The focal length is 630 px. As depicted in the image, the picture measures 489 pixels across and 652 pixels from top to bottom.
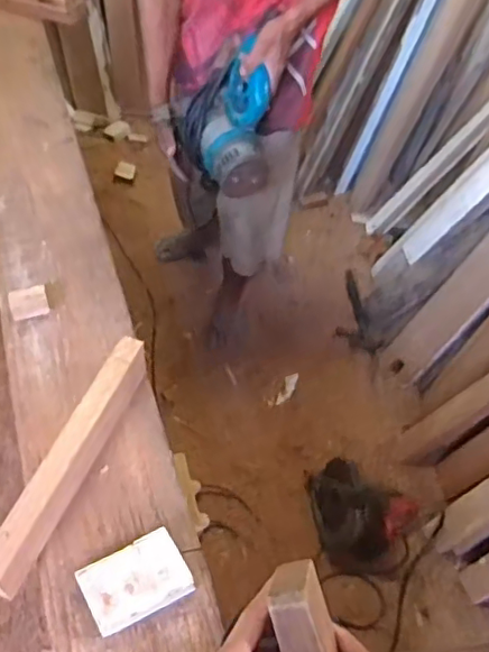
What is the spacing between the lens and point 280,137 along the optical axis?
1.426 meters

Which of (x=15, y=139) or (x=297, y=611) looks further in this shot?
(x=15, y=139)

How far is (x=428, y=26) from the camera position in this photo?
2.138 metres

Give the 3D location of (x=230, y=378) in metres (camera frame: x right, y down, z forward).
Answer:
(-0.044, 0.151, 1.732)

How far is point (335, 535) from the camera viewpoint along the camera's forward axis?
4.566ft

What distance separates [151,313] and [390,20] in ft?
3.799

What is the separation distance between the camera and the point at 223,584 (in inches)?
55.78

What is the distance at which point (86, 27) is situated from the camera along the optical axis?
8.013 feet

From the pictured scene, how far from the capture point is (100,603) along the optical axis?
67.2 centimetres

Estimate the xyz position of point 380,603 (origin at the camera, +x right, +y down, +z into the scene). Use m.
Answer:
(0.293, 0.607, 1.360)

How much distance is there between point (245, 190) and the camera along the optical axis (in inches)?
53.46

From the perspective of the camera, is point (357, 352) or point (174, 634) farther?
point (357, 352)

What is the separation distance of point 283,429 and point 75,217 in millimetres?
781

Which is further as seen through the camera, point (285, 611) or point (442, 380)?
point (442, 380)

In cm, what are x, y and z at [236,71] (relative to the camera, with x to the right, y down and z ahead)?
(-2.5, -49.6, 130.6)

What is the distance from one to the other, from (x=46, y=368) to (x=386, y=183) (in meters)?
1.760

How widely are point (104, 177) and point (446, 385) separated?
1.401 m

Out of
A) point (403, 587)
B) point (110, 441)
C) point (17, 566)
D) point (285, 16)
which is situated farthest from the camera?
point (403, 587)

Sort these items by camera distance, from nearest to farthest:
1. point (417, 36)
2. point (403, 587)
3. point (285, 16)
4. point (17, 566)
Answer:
point (17, 566) → point (285, 16) → point (403, 587) → point (417, 36)

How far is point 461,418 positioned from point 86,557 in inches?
41.89

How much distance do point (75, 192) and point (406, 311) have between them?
1.027m

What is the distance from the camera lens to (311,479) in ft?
5.017

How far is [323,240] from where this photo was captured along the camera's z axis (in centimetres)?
225.9
